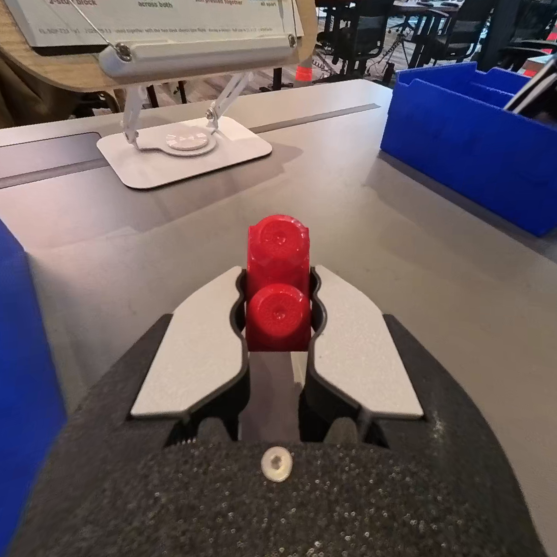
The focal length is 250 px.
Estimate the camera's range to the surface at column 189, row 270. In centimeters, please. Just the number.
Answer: 24
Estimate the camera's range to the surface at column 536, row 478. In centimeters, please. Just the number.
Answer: 15
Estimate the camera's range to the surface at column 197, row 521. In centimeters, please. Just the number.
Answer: 4
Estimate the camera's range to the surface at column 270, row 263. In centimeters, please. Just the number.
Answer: 11
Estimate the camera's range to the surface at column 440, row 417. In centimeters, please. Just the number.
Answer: 6
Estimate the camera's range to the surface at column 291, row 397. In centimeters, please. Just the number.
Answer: 18
